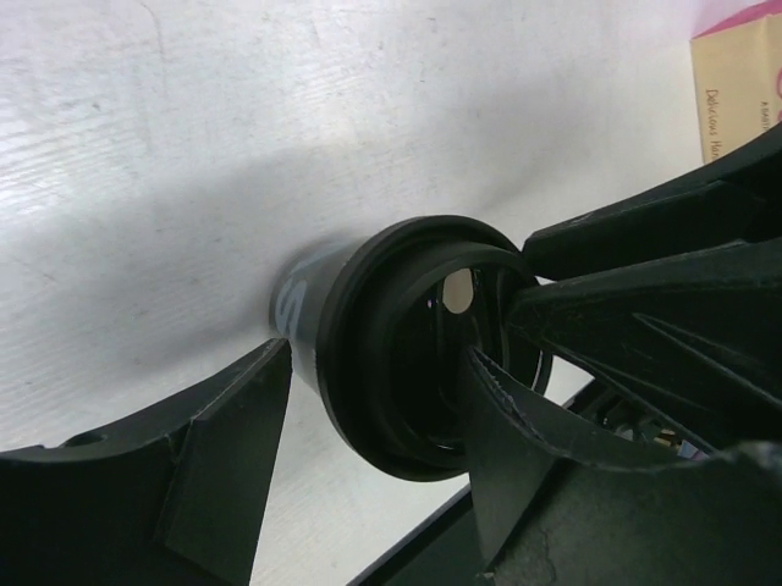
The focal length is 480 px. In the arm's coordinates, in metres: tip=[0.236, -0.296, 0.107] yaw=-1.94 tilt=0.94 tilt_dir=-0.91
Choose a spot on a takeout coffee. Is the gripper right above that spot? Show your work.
Takeout coffee: at (402, 348)
Where the gripper would land: (372, 353)
Offset right in the picture ~ 0.004 m
Offset up in the picture ~ 0.004 m
Picture right, in the arm's axes = (cos(yaw), sin(yaw)) = (cos(-1.94), sin(-1.94)) = (-0.361, -0.933)
Picture up, in the arm's axes = (-sin(yaw), cos(yaw)) = (0.933, -0.361)
Move = offset right * picture right + offset up * picture up = 0.004 * (-0.361, -0.933) + 0.004 * (0.933, -0.361) = (0.002, -0.005) m
Goal = tip + move = (0.236, -0.296) + (0.002, -0.005) = (0.238, -0.301) m
Length of the move = sqrt(0.002**2 + (-0.005)**2) = 0.005 m
Lined up (within 0.02 m)? 0.005 < 0.02, so yes
